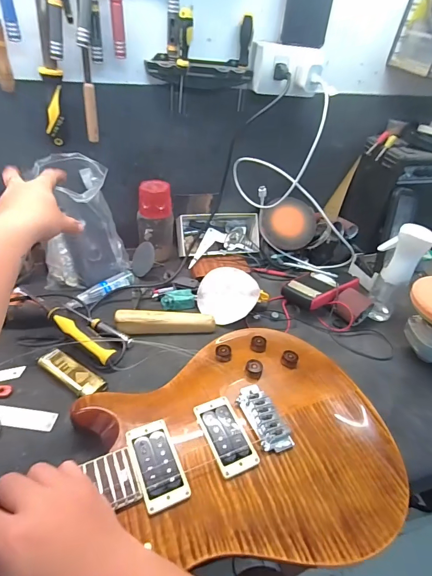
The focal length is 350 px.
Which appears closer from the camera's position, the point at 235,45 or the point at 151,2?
the point at 151,2

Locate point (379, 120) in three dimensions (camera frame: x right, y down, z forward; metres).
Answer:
(0.358, -0.367, 0.764)

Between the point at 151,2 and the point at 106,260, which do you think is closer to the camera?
the point at 151,2

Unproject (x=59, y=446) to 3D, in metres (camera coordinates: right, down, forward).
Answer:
(-0.197, 0.200, 0.439)

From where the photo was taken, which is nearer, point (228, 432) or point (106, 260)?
point (228, 432)

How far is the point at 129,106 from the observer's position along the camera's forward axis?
634mm

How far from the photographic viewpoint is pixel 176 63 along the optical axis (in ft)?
1.89

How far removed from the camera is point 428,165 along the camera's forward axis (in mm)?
718

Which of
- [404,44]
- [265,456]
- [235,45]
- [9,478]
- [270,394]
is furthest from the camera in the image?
[404,44]

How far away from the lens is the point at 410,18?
65.7 cm

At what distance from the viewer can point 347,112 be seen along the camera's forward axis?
78.3 cm

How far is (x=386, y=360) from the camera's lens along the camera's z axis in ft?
2.01

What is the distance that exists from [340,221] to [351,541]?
0.64 metres

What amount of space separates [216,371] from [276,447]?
0.13 meters

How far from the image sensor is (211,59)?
61.6 centimetres

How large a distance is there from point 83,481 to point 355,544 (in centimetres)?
28.4

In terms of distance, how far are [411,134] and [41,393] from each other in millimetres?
818

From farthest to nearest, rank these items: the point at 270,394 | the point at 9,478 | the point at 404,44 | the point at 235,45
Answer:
the point at 404,44
the point at 235,45
the point at 270,394
the point at 9,478

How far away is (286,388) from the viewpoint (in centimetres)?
49.0

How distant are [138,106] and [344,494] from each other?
0.69m

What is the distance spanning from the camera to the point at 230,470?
38.7 cm

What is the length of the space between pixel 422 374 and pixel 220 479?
0.41 m

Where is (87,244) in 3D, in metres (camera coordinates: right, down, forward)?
(-0.247, -0.083, 0.673)
